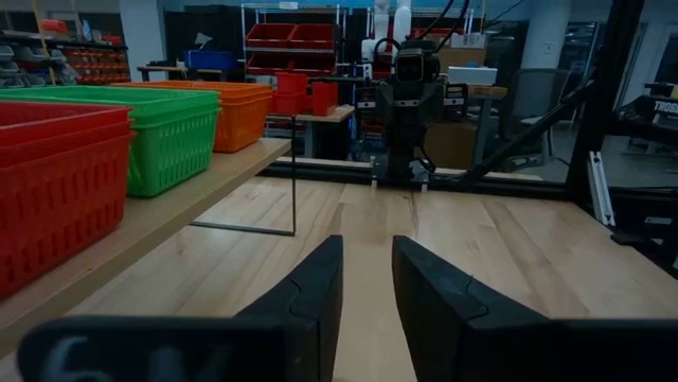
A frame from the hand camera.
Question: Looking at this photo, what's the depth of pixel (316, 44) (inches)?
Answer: Depth: 138.4 in.

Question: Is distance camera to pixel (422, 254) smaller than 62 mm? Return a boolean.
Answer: False

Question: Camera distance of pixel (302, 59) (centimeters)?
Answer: Roughly 368.4 cm from the viewpoint.

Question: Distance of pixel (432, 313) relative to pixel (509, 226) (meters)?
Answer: Close to 0.603 m.

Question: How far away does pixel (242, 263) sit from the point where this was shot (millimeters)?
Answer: Somewhere near 462 mm.

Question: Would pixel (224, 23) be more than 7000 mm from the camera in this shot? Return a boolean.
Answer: False

